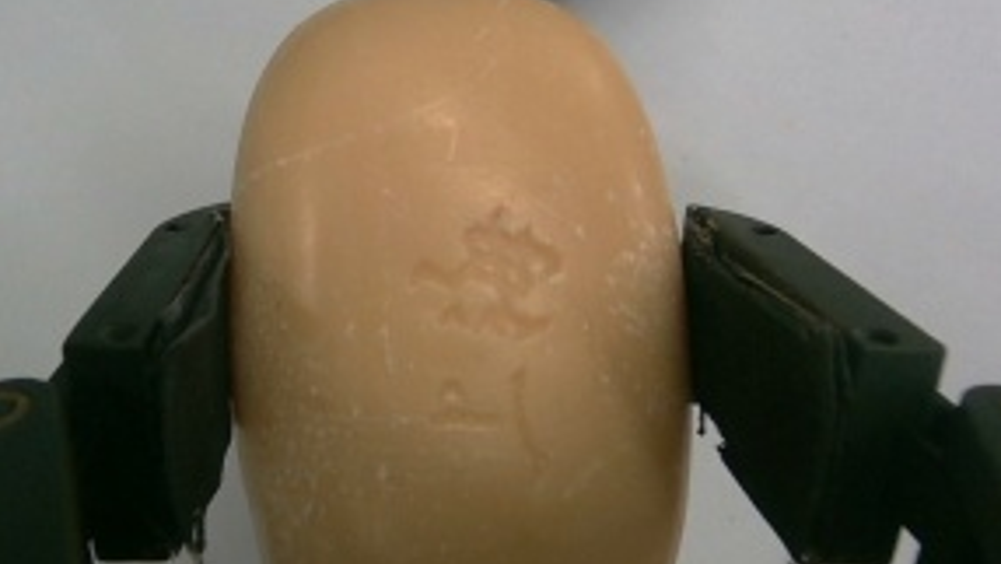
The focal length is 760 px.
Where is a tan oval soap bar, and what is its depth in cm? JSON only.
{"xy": [456, 296], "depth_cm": 7.8}
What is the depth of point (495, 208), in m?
0.080
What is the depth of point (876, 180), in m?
0.217
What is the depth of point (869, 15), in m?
0.234
